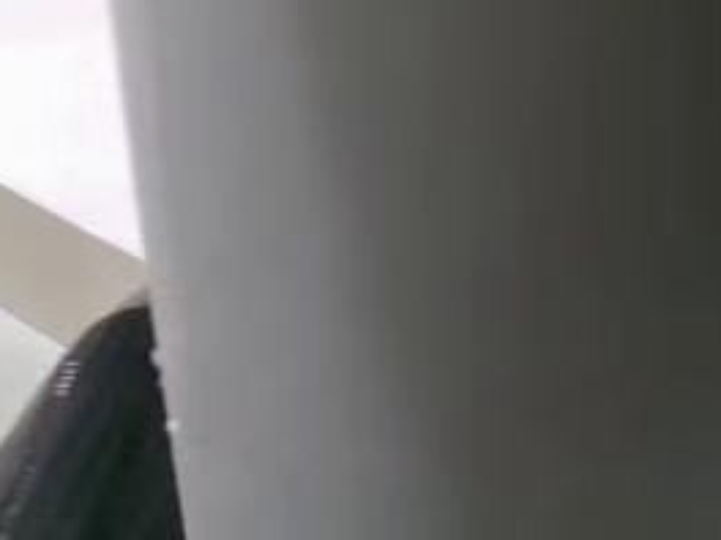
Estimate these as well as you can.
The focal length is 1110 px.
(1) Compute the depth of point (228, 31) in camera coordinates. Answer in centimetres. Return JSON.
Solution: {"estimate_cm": 5.0}
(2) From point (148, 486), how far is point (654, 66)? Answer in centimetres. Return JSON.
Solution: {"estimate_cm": 3.7}
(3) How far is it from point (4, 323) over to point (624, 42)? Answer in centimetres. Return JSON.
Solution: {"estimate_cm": 13.7}
